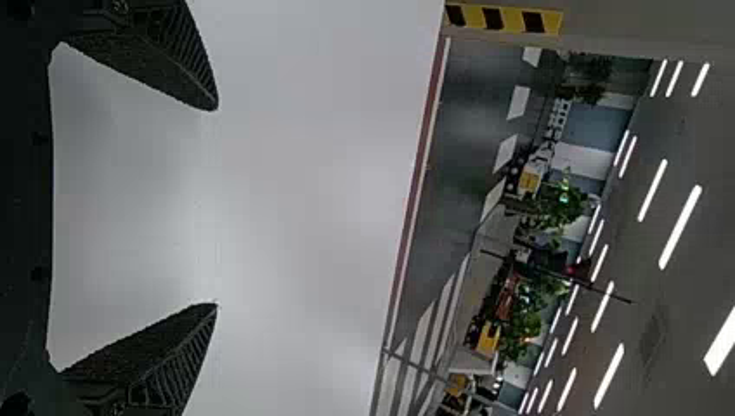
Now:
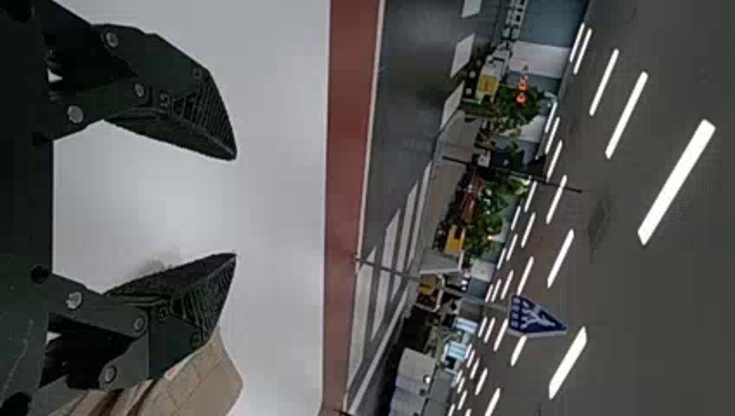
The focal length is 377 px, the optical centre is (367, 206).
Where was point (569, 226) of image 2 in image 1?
[618, 338]
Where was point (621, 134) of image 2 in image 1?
[675, 244]
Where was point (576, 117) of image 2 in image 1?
[623, 221]
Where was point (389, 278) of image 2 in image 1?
[415, 374]
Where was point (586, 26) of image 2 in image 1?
[631, 134]
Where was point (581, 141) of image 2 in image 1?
[629, 247]
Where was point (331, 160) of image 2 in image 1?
hidden
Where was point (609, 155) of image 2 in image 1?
[662, 265]
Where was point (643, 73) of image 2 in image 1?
[697, 185]
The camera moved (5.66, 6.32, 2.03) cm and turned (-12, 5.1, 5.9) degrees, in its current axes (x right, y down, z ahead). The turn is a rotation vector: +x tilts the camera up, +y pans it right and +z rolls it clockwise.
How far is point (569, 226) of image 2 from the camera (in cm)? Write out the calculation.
Same point in image 1: (618, 338)
Lens distortion: small
With the camera's turn undone = (618, 338) rotated by (12, -5.1, -5.9) degrees = (570, 228)
Parallax in y = 228 − 226 = 2 px, too small to triangulate
Depth by eye ≈ 671.4 cm
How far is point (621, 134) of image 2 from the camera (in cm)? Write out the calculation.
Same point in image 1: (675, 244)
Lens distortion: small
With the camera's turn undone = (675, 244) rotated by (12, -5.1, -5.9) degrees = (623, 136)
Parallax in x = 623 − 621 = 2 px, too small to triangulate
Depth by eye ≈ 546.0 cm
